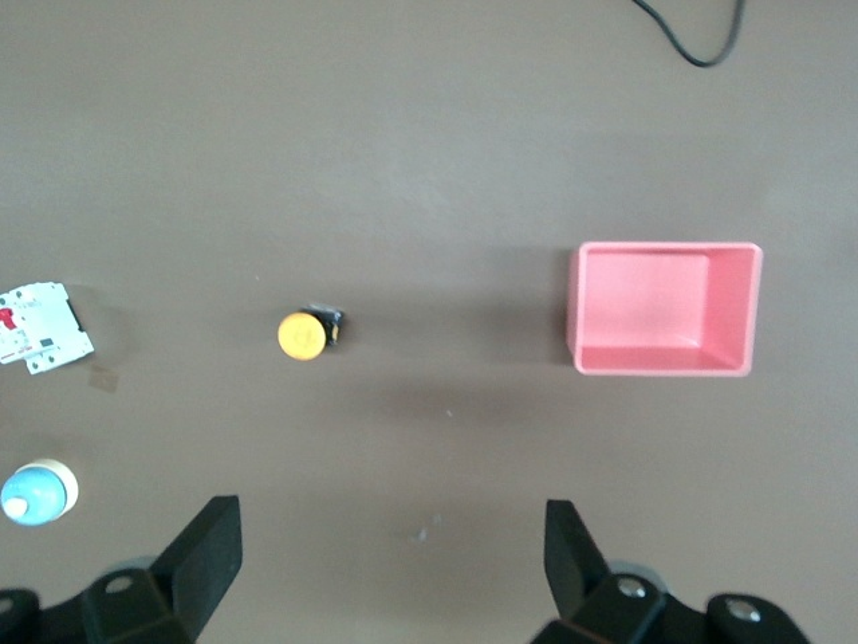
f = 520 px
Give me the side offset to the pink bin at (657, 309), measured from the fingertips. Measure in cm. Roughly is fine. It's 23 centimeters to the right.
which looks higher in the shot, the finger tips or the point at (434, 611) In the shot, the finger tips appear higher than the point at (434, 611).
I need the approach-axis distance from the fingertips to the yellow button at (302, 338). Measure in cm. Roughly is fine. The yellow button at (302, 338) is 27 centimeters ahead.
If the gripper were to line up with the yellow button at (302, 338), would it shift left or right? Pretty sure it's left.
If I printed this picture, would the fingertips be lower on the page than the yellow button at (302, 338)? Yes.
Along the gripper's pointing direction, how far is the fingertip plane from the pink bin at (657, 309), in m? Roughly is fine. 0.33 meters from the fingertips.
